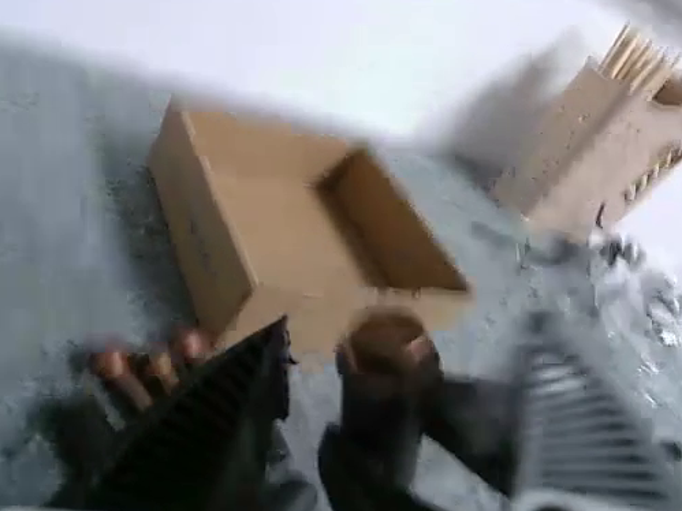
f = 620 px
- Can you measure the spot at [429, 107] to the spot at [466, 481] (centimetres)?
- approx. 39.9 cm
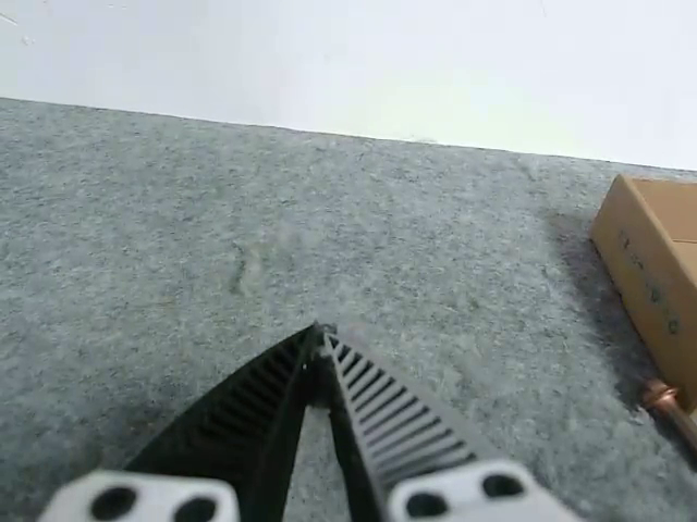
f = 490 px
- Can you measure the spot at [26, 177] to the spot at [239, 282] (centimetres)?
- approx. 20.9 cm
